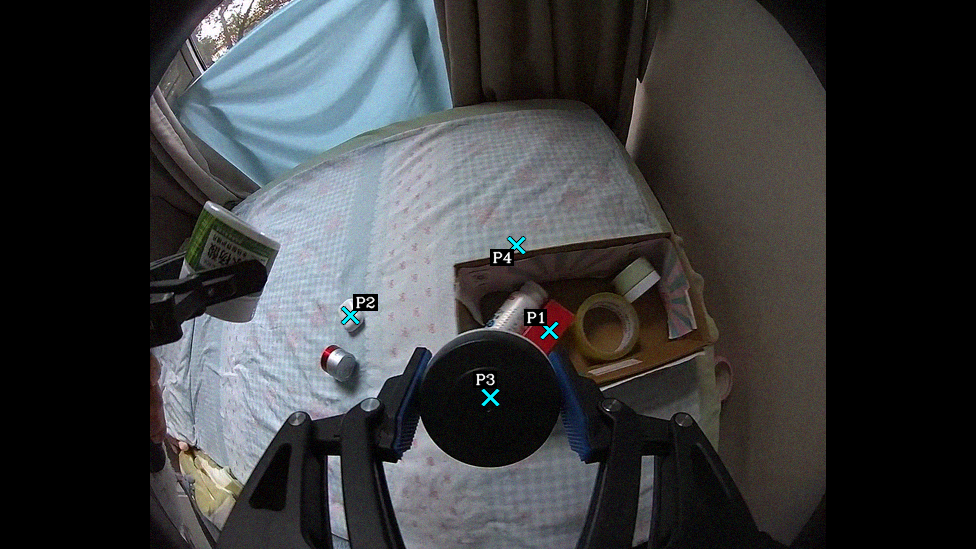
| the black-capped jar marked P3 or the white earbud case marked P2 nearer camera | black-capped jar |
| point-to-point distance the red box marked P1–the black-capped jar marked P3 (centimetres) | 26.8 |
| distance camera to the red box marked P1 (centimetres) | 33.6 |
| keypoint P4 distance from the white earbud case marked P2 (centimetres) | 31.9 |
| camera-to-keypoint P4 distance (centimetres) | 43.3 |
